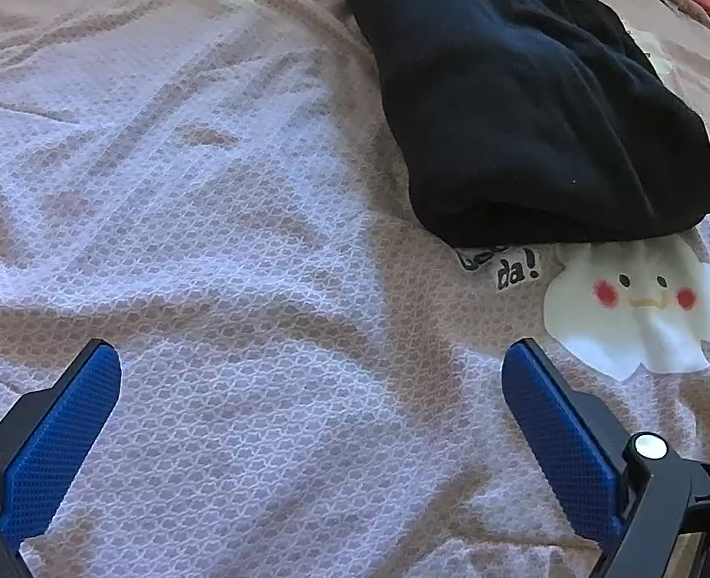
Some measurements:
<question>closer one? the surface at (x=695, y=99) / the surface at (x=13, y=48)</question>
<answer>The surface at (x=13, y=48)</answer>
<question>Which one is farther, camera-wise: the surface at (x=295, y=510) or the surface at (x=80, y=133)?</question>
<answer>The surface at (x=80, y=133)</answer>
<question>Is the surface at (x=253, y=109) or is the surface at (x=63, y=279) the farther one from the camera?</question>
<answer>The surface at (x=253, y=109)</answer>
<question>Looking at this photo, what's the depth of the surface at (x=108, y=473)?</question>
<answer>117 millimetres</answer>
